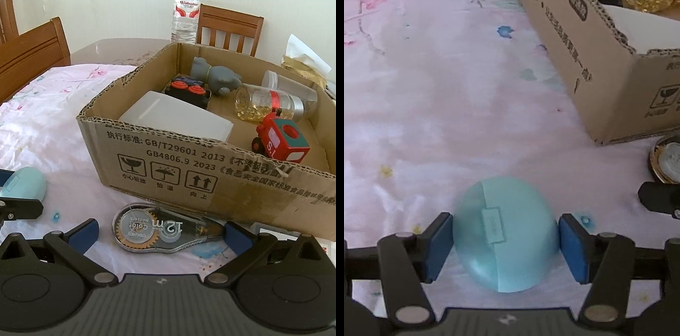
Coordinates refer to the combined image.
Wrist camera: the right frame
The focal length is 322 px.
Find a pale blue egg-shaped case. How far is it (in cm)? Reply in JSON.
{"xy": [507, 234], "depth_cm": 13.4}
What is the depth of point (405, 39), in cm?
24.8
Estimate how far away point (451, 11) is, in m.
0.279
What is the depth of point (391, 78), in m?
0.220
